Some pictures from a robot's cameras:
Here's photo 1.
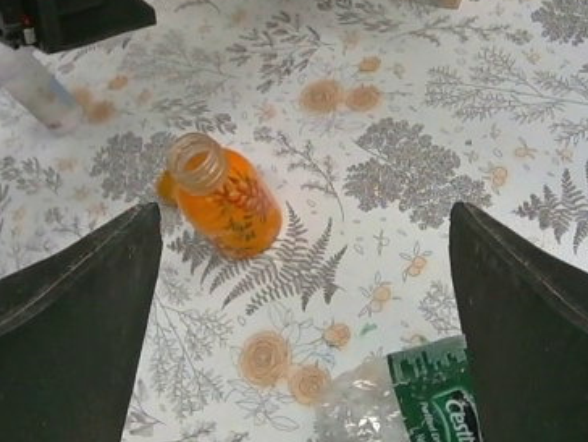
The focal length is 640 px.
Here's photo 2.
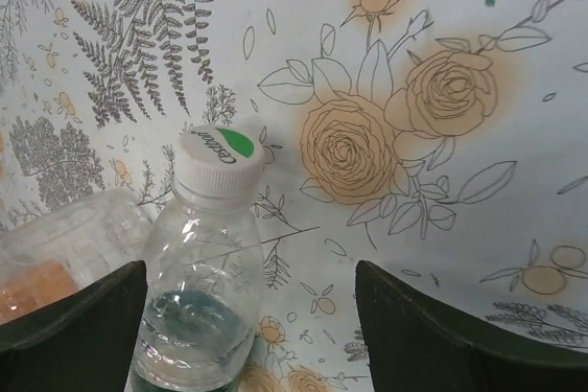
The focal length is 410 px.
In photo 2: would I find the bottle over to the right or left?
left
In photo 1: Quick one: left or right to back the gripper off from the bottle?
left
